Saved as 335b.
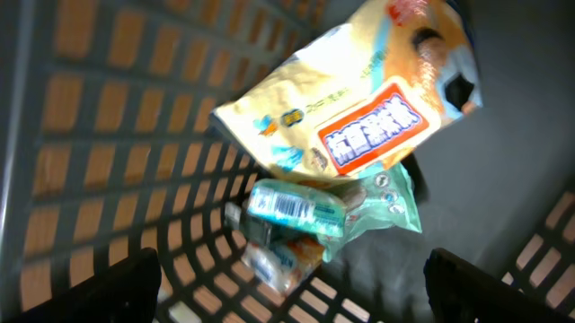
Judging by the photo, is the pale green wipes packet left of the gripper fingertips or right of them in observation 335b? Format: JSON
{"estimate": "right"}
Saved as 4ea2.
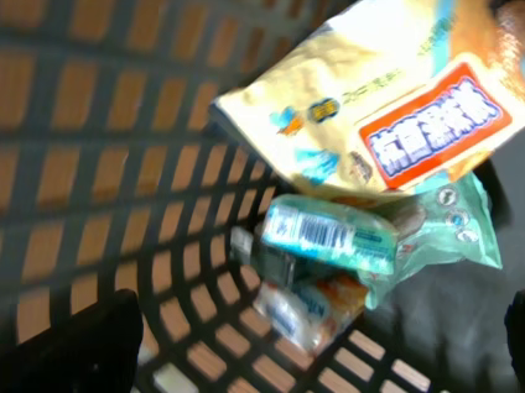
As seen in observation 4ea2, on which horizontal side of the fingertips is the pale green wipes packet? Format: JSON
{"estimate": "right"}
